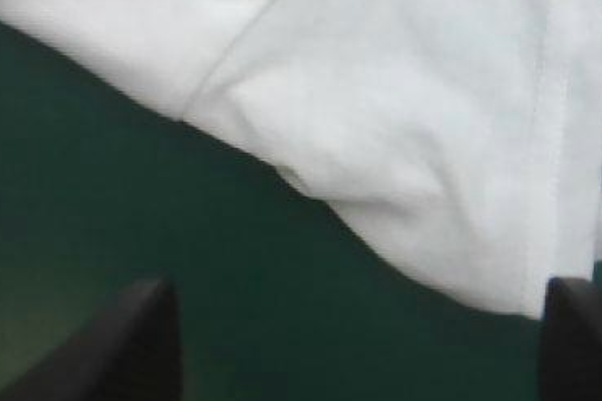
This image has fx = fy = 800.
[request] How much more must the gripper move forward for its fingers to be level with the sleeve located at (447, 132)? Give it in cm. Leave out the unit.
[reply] 9.7
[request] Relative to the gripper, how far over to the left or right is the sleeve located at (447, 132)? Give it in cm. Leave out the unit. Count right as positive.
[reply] 2.3
